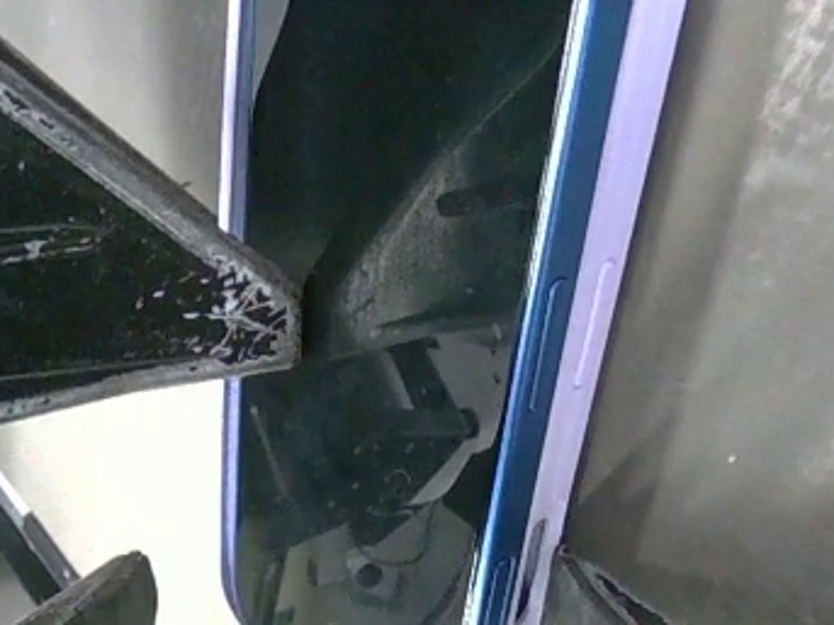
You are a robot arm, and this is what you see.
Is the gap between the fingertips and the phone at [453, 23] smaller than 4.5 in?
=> yep
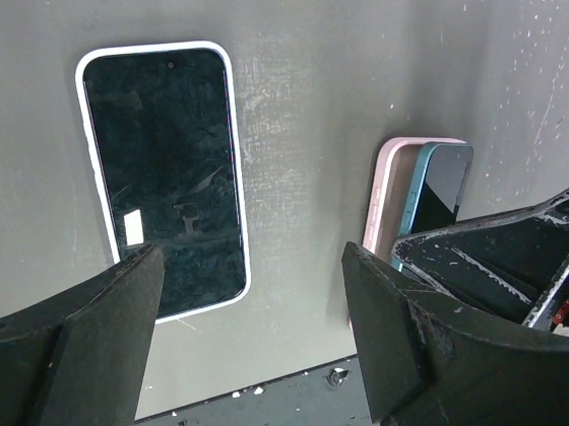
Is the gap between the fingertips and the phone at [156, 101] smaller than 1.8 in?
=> nope
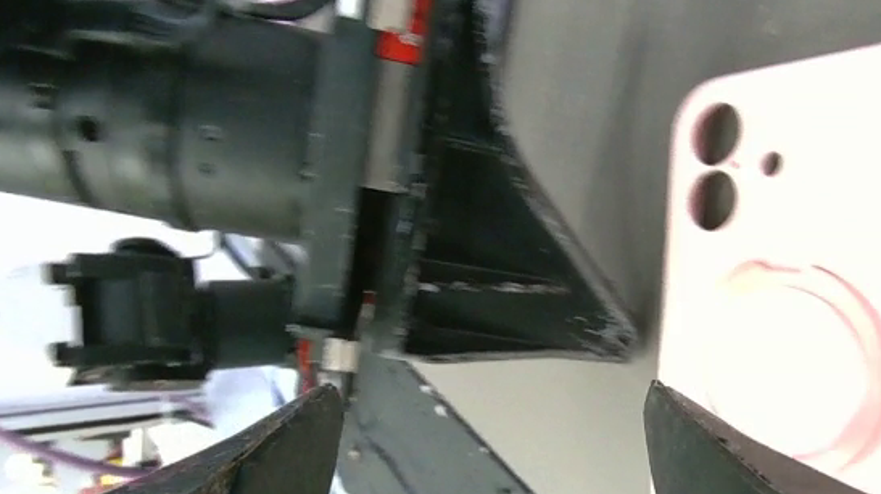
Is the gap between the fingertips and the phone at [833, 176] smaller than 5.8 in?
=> yep
